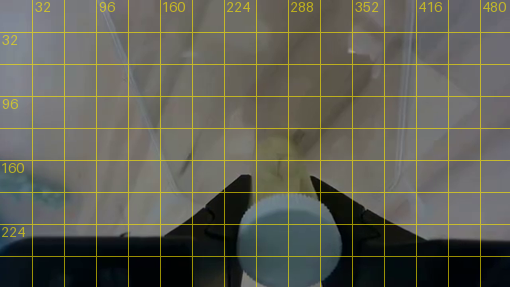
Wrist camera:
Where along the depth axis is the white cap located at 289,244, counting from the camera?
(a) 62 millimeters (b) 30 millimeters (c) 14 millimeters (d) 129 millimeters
(a) 62 millimeters
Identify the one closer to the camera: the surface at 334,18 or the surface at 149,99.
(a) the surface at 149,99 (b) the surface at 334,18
(b) the surface at 334,18
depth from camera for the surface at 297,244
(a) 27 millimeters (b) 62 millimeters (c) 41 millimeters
(b) 62 millimeters
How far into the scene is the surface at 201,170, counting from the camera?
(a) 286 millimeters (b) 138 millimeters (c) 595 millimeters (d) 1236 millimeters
(b) 138 millimeters
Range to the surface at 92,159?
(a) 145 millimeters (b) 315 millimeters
(a) 145 millimeters
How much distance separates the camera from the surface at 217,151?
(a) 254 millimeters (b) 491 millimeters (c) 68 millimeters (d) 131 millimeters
(d) 131 millimeters
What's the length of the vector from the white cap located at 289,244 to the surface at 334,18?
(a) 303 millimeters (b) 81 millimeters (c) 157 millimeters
(b) 81 millimeters
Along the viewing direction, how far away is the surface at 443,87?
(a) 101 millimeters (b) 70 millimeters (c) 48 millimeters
(a) 101 millimeters
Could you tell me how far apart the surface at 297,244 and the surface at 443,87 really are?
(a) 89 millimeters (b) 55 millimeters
(a) 89 millimeters
